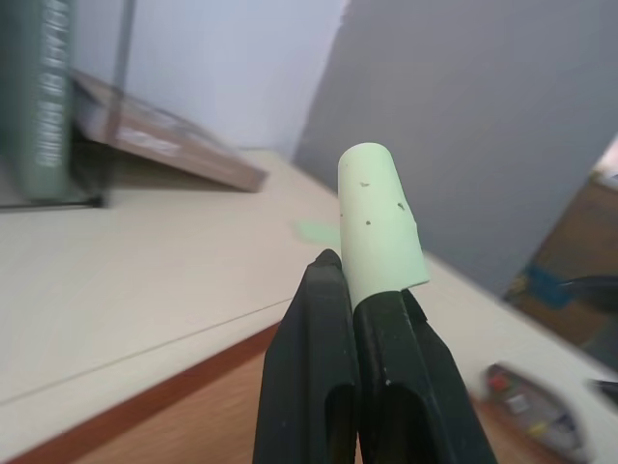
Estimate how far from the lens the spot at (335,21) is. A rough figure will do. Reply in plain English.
The z-distance from the camera to the spot at (335,21) is 86 cm.
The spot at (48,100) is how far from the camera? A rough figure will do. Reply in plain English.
Looking through the camera, the spot at (48,100) is about 35 cm away.
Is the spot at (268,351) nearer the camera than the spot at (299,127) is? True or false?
True
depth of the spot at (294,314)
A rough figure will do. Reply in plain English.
Measured from the camera, the spot at (294,314) is 7 cm away.
